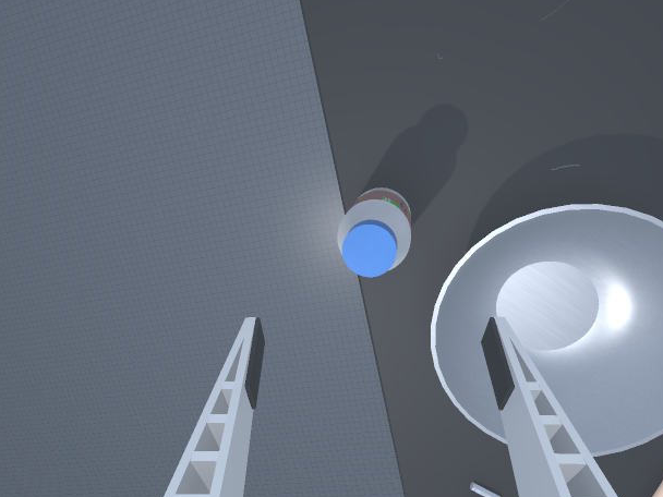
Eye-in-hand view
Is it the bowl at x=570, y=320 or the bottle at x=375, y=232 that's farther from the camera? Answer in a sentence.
Of the two, the bowl at x=570, y=320 and the bottle at x=375, y=232, the farther is the bowl.
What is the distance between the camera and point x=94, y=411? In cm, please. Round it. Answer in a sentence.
The estimated depth of point x=94, y=411 from the camera is 130 cm.
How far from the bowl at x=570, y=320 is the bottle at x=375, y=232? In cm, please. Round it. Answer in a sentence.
Between the bottle at x=375, y=232 and the bowl at x=570, y=320, the distance is 19 cm.
